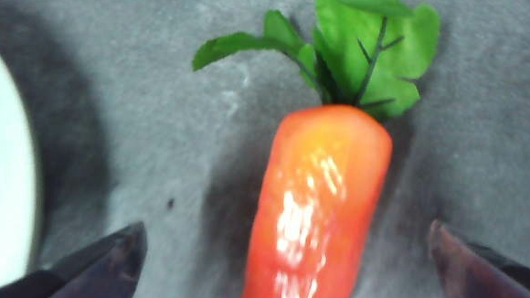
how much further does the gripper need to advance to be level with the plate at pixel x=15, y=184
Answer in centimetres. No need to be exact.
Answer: About 3 centimetres along the axis.
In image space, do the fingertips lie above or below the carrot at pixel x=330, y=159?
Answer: In the image, the fingertips are below the carrot at pixel x=330, y=159.
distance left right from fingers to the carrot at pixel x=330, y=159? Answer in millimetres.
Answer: It comes to 11 millimetres right.
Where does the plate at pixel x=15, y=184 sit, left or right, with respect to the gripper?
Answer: It's left for the plate at pixel x=15, y=184.
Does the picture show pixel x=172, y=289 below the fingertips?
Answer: Yes.
